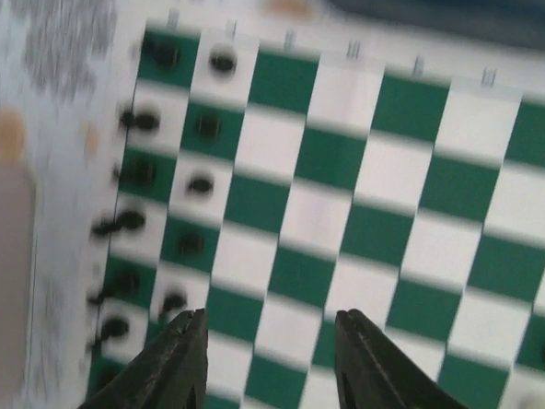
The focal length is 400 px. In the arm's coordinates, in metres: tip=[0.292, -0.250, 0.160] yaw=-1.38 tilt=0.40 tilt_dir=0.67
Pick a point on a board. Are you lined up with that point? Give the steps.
Board: pixel (405, 167)
Spot straight below the gripper: (316, 223)
Gap right in the image ≈ 0.050 m
Gap up in the image ≈ 0.033 m
Image right, in the arm's axes = (cos(yaw), sin(yaw)) = (cos(-1.38), sin(-1.38)) = (0.190, -0.982)
Image up, in the arm's axes = (-sin(yaw), cos(yaw)) = (0.982, 0.190)
Move = gap right × image right + gap up × image up = 0.050 × (0.190, -0.982) + 0.033 × (0.982, 0.190) = (0.042, -0.043) m
Goal = tip + move = (0.292, -0.250) + (0.042, -0.043) = (0.334, -0.293) m
Distance to move = √(0.042² + (-0.043)²) = 0.060 m
Lined up (within 0.02 m)? 0.060 ≥ 0.02, so no
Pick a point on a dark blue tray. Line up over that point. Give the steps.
Dark blue tray: pixel (519, 7)
Spot straight below the gripper: (316, 223)
Gap right in the image ≈ 0.092 m
Gap up in the image ≈ 0.103 m
Image right, in the arm's axes = (cos(yaw), sin(yaw)) = (cos(-1.38), sin(-1.38)) = (0.190, -0.982)
Image up, in the arm's axes = (-sin(yaw), cos(yaw)) = (0.982, 0.190)
Move = gap right × image right + gap up × image up = 0.092 × (0.190, -0.982) + 0.103 × (0.982, 0.190) = (0.119, -0.071) m
Goal = tip + move = (0.292, -0.250) + (0.119, -0.071) = (0.411, -0.321) m
Distance to move = √(0.119² + (-0.071)²) = 0.139 m
Lined up before the move (within 0.02 m)? 0.139 ≥ 0.02, so no
